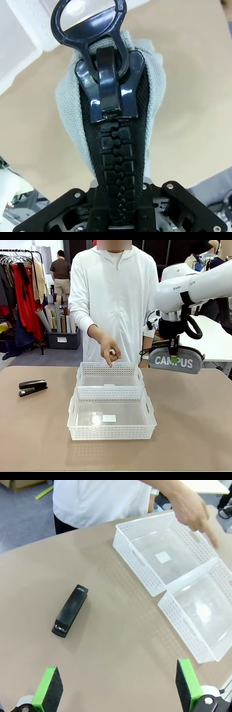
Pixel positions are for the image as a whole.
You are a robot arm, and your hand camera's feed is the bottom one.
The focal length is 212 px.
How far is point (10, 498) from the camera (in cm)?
185.8
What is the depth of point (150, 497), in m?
0.754
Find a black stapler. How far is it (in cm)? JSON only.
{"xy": [71, 611], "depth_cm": 42.0}
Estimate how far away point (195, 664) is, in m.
0.493
